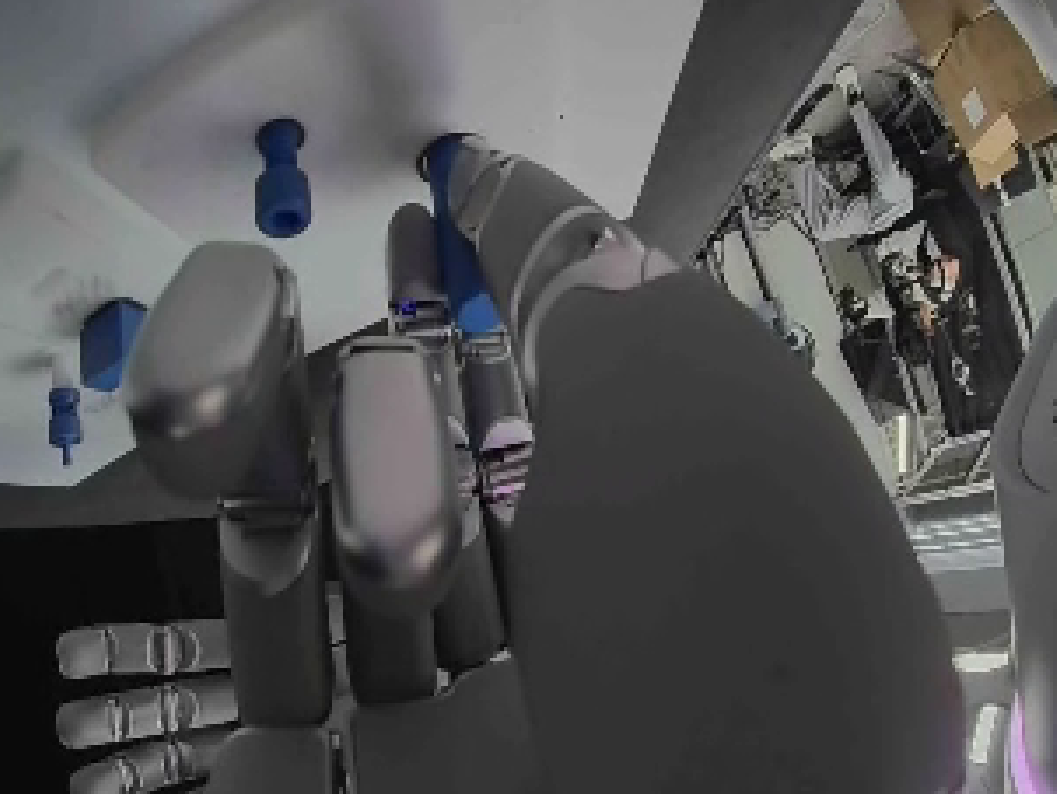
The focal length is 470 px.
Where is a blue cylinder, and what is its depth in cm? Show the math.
Position in the image: (281, 197)
Edge pixels: (283, 120), (283, 236)
Span in the image = 236 - 120 = 116 px
True span: about 2.2 cm
Depth = focal length * true span / span in the image = 470 * 2.2 / 116 = 8.9 cm
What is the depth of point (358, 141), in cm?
10.9
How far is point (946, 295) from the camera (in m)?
2.30
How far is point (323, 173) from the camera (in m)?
0.11
